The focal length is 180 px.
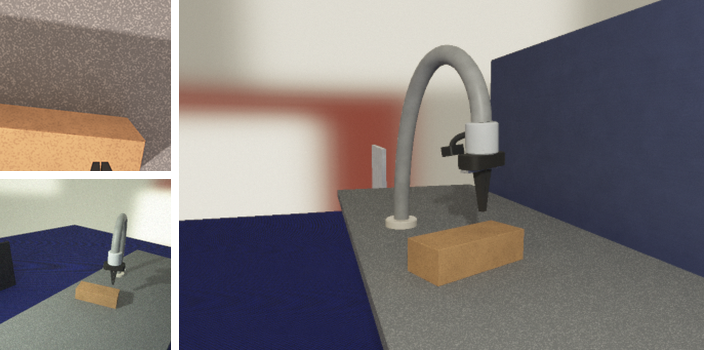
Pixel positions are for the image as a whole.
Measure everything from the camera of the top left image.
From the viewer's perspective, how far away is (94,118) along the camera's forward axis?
20.1 centimetres

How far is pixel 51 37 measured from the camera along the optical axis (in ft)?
0.681

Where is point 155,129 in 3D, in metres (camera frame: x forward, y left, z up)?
(0.225, -0.088, -0.056)

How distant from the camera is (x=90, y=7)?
0.204 m

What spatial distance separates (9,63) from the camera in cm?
21.1

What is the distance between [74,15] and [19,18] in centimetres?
5.9

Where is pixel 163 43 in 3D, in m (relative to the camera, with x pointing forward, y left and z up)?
(0.211, -0.091, 0.049)

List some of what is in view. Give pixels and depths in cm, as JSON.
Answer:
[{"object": "box", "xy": [40, 149], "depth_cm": 15.4}]

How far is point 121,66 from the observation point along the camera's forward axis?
21.4 cm

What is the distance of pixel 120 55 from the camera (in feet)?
0.694

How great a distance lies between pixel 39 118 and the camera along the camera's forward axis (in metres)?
0.182

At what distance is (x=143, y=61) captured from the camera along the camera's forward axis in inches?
8.40
